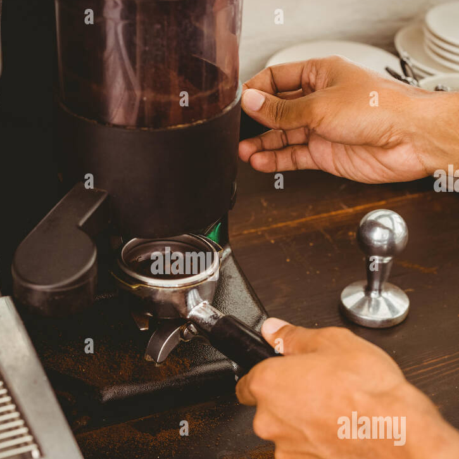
- What length does the stainless steel tamper @ [378, 268] have?
- I make the stainless steel tamper @ [378, 268] about 112mm.
- How wide should I open the fingers to get around the stainless steel tamper @ [378, 268]?
- I'd say 55mm.
- Give me the range from the camera to the stainless steel tamper @ [378, 268].
- Somewhere near 1190mm.
